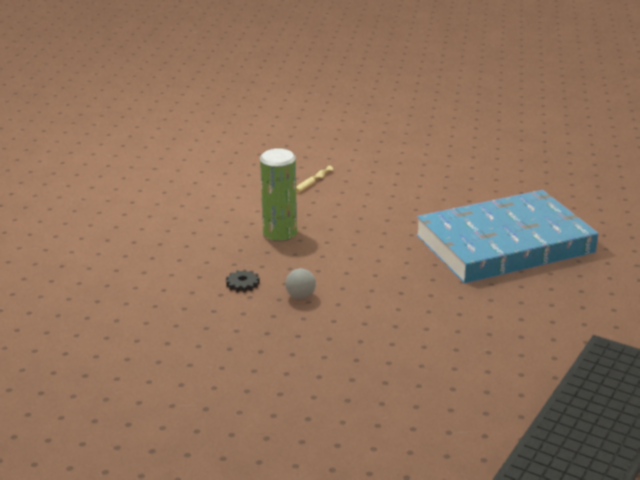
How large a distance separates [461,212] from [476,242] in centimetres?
9.2

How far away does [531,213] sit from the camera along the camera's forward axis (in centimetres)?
166.0

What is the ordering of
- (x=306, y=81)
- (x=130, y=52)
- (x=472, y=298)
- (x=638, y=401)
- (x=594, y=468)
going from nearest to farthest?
(x=594, y=468) < (x=638, y=401) < (x=472, y=298) < (x=306, y=81) < (x=130, y=52)

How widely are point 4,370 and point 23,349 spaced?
47 millimetres

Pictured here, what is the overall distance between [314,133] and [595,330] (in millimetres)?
740

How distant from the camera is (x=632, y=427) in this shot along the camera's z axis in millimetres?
1253

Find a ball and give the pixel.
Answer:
(300, 284)

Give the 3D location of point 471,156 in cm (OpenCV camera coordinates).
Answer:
(26.5, -14.6, 191.1)

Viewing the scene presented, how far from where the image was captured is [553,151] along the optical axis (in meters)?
1.926

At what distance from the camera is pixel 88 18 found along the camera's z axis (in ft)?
8.464

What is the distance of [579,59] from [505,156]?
0.525 meters

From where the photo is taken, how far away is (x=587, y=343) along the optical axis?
1398 mm

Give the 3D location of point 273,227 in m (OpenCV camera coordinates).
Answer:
(-0.070, -0.019, 1.642)

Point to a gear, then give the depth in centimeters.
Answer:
(242, 281), 154.1 centimeters

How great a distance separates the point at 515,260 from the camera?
1.567m

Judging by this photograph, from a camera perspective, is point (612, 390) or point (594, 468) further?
point (612, 390)

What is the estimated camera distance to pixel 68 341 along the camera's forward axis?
4.704ft

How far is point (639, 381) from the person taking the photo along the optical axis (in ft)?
4.355
